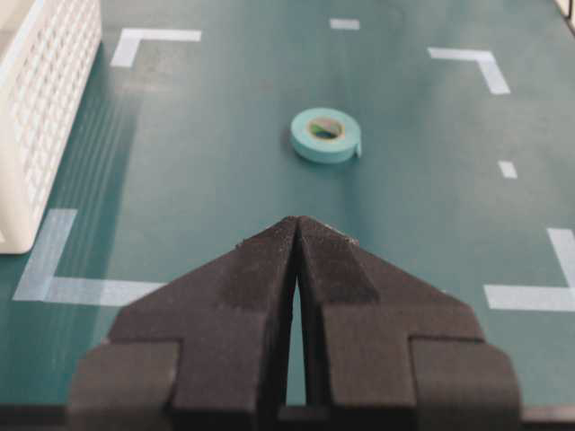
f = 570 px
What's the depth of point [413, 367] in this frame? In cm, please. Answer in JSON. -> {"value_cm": 7.0}
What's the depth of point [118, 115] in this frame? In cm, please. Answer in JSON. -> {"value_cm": 44.1}
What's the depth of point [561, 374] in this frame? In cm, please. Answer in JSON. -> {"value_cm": 31.7}
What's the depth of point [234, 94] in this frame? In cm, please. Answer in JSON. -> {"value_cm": 47.1}
